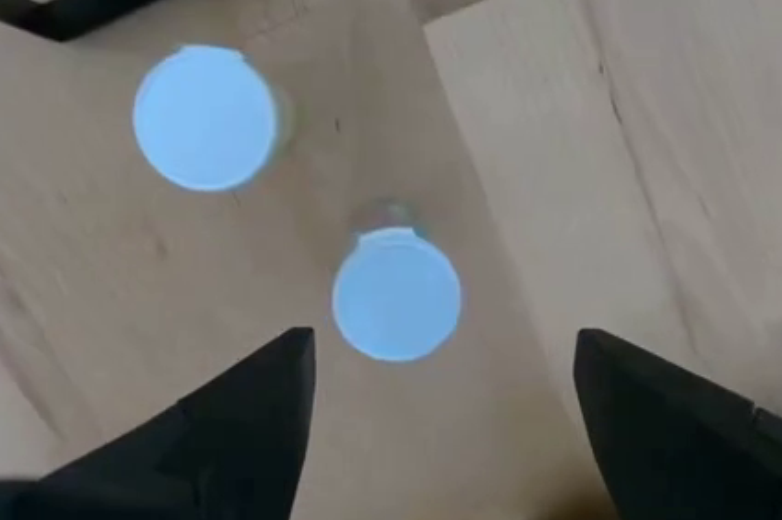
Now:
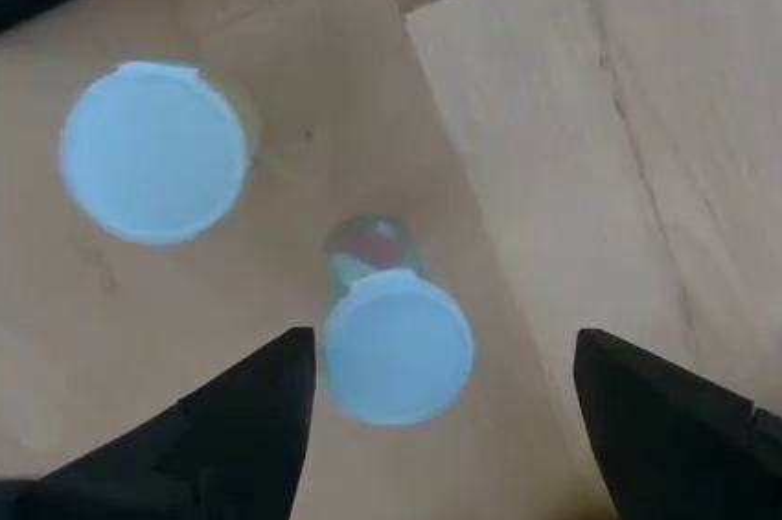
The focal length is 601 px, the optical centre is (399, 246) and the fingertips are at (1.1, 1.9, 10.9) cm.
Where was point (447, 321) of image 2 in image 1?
[441, 274]
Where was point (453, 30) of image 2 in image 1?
[465, 39]
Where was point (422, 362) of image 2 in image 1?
[419, 308]
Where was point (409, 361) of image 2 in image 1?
[406, 305]
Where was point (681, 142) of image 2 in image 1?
[675, 145]
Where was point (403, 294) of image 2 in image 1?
[403, 248]
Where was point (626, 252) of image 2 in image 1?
[623, 248]
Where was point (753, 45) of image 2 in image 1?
[742, 56]
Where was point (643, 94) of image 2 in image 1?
[637, 99]
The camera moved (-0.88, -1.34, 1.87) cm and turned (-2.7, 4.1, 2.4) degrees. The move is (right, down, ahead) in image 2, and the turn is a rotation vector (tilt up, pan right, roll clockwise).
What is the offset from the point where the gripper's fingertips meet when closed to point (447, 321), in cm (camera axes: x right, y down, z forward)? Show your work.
In image 1: (441, 274)
Lens distortion: small
With the camera's turn undone = (441, 274) rotated by (2.7, -4.1, -2.4) degrees = (398, 245)
Parallax in y = 245 - 321 = -76 px
Pixels from centre = 245 - 246 = -1 px
Depth = (focal length * move down - pixels from centre * move ahead) / parallax = (601 * (-1.34) - (-1) * 1.87) / (-76) = (-805.34 - (-1.87)) / (-76) = -803.47 / (-76) = 10.6 cm
Right of the camera = (x - centre x) * depth / focal length = (447 - 399) * 10.6 / 601 = 0.8 cm
Down from the camera = (y - centre y) * depth / focal length = (321 - 246) * 10.6 / 601 = 1.3 cm
Offset = (right, down, depth) - fingertips = (0.8, 1.3, 10.6) - (1.1, 1.9, 10.9) = (-0.3, -0.6, -0.3) cm
Between the fingers? yes
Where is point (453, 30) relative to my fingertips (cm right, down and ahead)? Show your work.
In image 1: (465, 39)
Lens distortion: small
With the camera's turn undone = (465, 39) rotated by (2.7, -4.1, -2.4) degrees = (413, 6)
Parallax in x = 413 - 453 = -40 px
Pixels from centre = 413 - 399 = 14 px
Depth = (focal length * move right - pixels from centre * move ahead) / parallax = (601 * (-0.88) - 14 * 1.87) / (-40) = (-528.88 - 26.18) / (-40) = -555.06 / (-40) = 13.9 cm
Right of the camera = (x - centre x) * depth / focal length = (453 - 399) * 13.9 / 601 = 1.2 cm
Down from the camera = (y - centre y) * depth / focal length = (30 - 246) * 13.9 / 601 = -5.0 cm
Offset = (right, down, depth) - fingertips = (1.2, -5.0, 13.9) - (1.1, 1.9, 10.9) = (0.1, -6.9, 3.0) cm
Between the fingers? no
